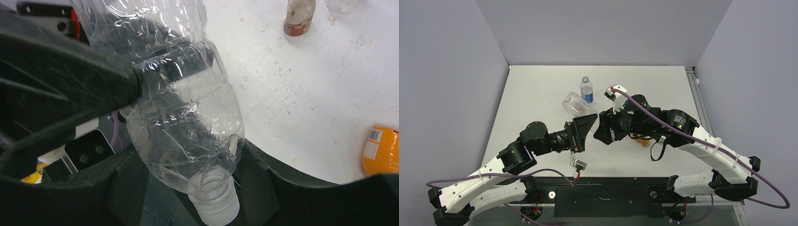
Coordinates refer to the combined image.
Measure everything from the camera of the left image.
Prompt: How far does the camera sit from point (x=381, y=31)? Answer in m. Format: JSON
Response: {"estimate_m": 0.387}

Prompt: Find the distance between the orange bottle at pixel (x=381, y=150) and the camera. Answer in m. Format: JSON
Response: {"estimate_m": 0.331}

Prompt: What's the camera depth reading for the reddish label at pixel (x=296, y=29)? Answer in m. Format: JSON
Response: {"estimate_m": 0.403}

